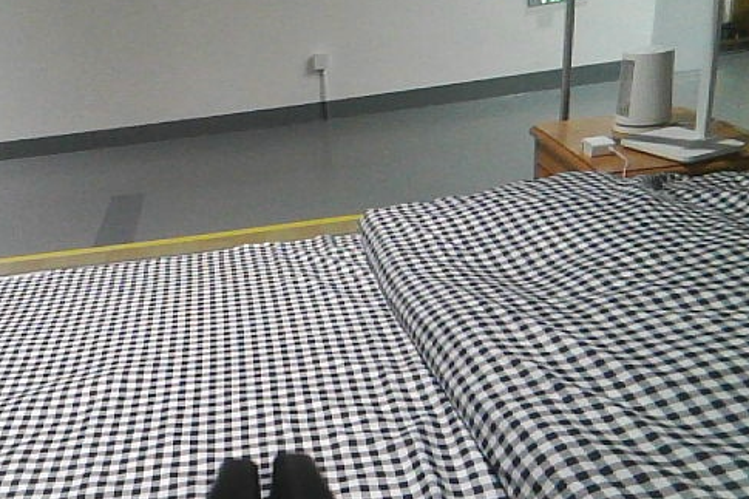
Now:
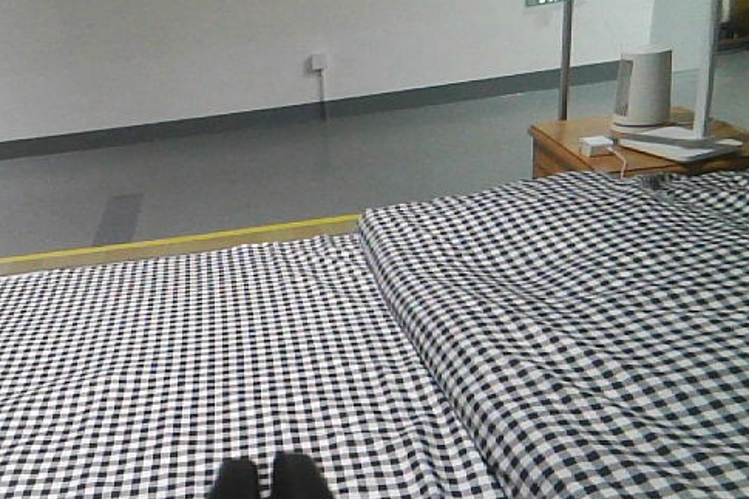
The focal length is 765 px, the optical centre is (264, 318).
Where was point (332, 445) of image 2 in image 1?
[334, 445]
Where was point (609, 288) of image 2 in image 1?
[610, 288]
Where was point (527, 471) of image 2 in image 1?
[528, 471]
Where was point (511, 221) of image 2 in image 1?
[513, 221]
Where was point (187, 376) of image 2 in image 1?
[189, 375]
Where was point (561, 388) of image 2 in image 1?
[562, 388]
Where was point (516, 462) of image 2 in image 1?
[518, 461]
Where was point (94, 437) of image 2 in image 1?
[97, 437]
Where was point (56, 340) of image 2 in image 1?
[58, 340]
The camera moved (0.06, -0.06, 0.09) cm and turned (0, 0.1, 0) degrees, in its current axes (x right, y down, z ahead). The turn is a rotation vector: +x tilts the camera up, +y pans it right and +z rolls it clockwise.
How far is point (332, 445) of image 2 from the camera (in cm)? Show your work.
In image 1: (334, 445)
Lens distortion: small
Without the rotation = (334, 445) rotated by (0, -0.1, 0) degrees = (333, 445)
Parallax in x = 333 - 332 = 1 px, too small to triangulate
Estimated depth ≈ 88.0 cm
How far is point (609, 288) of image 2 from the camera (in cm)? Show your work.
In image 1: (610, 288)
Lens distortion: small
Without the rotation = (610, 288) rotated by (0, -0.1, 0) degrees = (608, 288)
Parallax in x = 608 - 609 = -1 px, too small to triangulate
Estimated depth ≈ 98.6 cm
